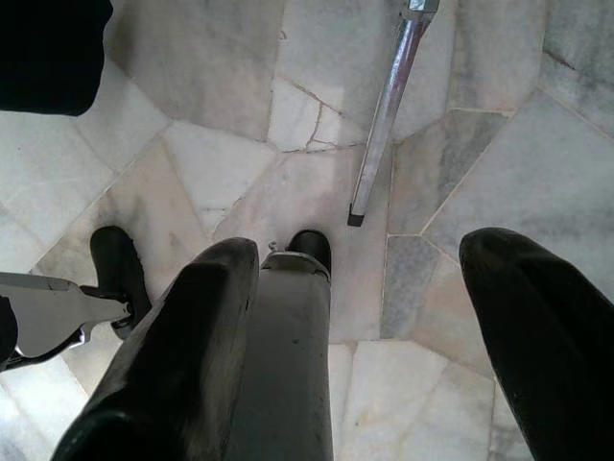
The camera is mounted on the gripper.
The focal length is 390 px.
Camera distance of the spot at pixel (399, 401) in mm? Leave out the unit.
654
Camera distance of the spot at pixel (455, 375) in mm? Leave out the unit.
641
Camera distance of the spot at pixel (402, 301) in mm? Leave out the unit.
624
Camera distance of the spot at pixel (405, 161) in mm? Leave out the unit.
590
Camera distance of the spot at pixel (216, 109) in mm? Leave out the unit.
595
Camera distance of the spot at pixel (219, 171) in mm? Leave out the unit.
608
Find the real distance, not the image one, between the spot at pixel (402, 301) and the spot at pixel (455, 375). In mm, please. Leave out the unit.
157
